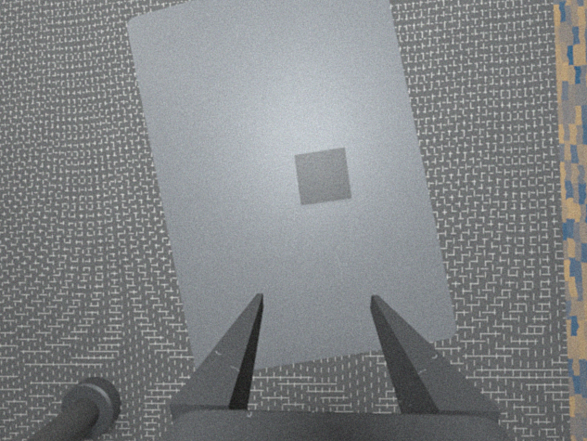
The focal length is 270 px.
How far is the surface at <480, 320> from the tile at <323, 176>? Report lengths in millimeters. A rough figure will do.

317 mm

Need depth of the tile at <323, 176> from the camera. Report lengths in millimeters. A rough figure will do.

415 mm

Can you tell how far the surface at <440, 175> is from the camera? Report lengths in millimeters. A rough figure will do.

404 mm

